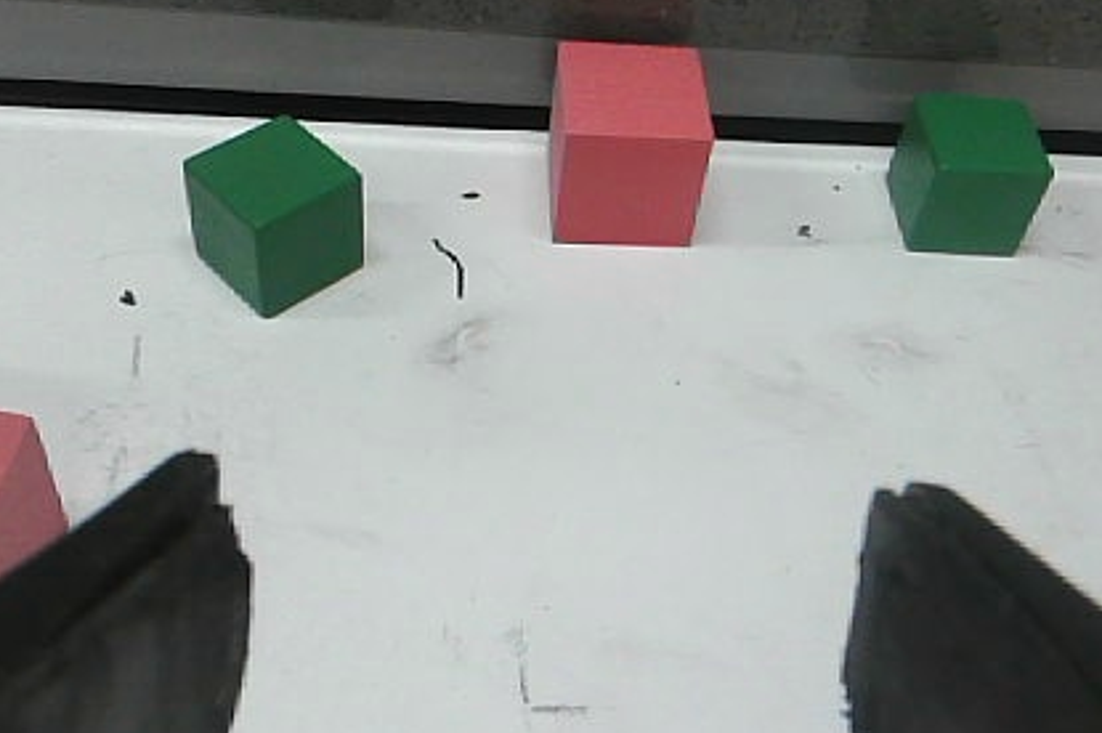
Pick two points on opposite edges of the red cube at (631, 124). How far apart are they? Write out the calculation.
Physical size: about 8.3 cm
Edge pixels: (626, 244), (636, 45)
Apparent size = sqrt((636 - 626)^2 + (244 - 45)^2) = 199 px
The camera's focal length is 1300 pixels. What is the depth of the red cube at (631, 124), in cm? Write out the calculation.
Distance = focal length * physical size / apparent size = 1300 * 8.3 / 199 = 54.2 cm
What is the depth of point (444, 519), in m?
0.44
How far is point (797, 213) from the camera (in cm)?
57.3
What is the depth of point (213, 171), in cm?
48.4
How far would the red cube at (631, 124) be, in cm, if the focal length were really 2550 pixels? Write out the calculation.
Distance = focal length * physical size / apparent size = 2550 * 8.3 / 199 = 106.4 cm
